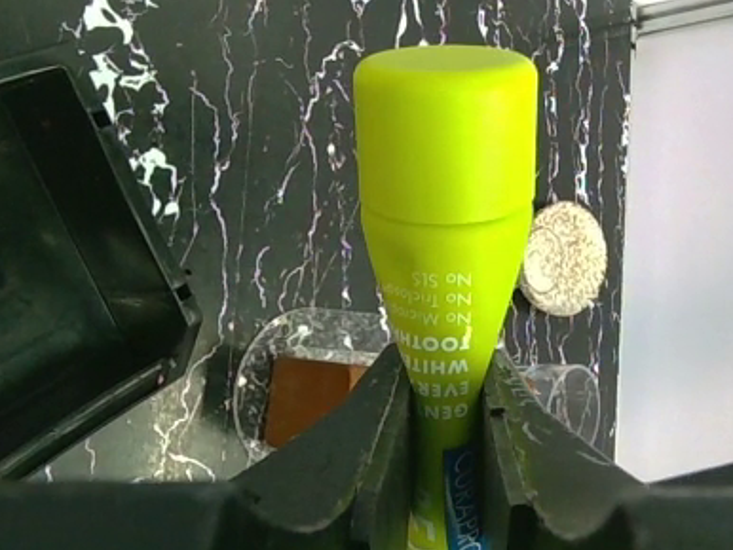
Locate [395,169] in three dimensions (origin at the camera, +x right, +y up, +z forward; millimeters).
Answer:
(4, 15, 105)

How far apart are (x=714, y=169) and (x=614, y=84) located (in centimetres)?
16.0

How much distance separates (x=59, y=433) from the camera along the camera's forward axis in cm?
36.8

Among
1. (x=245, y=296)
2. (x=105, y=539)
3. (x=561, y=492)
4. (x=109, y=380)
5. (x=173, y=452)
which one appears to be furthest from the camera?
(x=245, y=296)

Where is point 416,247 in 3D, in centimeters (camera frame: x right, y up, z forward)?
(0.8, 0.4, 11.0)

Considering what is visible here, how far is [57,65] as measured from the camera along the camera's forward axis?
0.33 meters

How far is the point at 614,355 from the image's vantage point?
825mm

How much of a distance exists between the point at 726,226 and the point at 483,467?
2.678ft

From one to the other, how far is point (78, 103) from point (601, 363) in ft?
2.06

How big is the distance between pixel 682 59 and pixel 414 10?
44.9 cm

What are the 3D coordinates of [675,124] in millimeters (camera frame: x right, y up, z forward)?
(380, 186, 870)

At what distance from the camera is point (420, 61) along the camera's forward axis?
0.339 feet

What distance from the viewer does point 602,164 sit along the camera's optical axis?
0.80 meters

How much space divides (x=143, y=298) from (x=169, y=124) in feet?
0.39

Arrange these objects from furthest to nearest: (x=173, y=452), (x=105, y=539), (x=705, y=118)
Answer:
(x=705, y=118) > (x=173, y=452) > (x=105, y=539)

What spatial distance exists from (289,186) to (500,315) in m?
0.41

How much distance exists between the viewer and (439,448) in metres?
0.12

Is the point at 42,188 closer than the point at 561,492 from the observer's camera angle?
No

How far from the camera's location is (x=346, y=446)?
0.09 metres

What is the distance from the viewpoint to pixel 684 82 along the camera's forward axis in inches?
34.02

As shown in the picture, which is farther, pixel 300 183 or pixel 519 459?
pixel 300 183

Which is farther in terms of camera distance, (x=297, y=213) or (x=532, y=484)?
(x=297, y=213)

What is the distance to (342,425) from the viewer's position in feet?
0.32
